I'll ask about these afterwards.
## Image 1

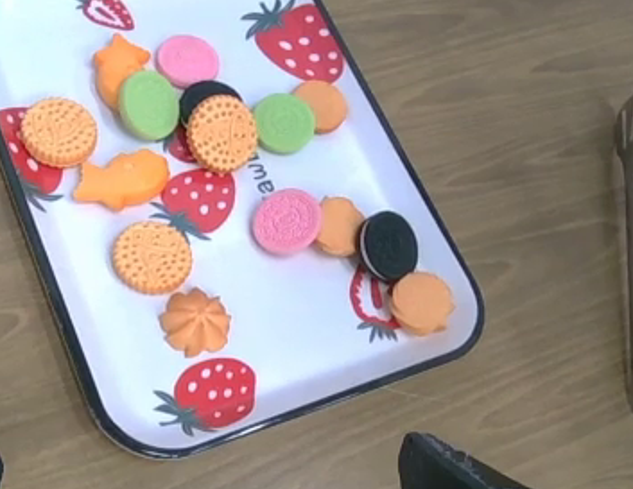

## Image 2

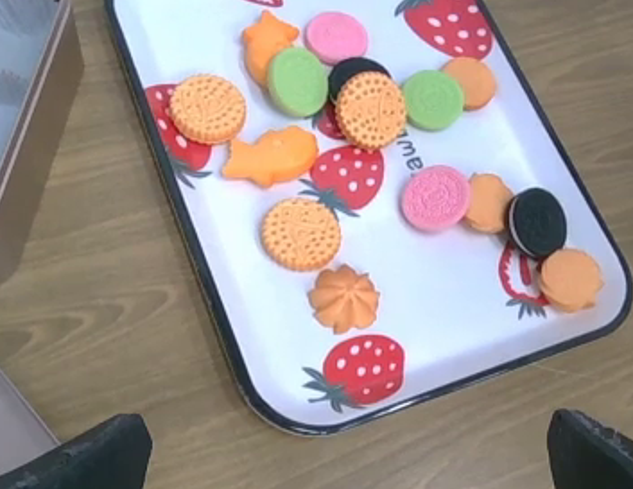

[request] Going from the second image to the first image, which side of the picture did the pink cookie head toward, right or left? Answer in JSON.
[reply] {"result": "left"}
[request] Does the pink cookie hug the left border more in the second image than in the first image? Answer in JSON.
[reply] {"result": "no"}
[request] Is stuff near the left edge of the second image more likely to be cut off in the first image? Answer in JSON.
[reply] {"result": "yes"}
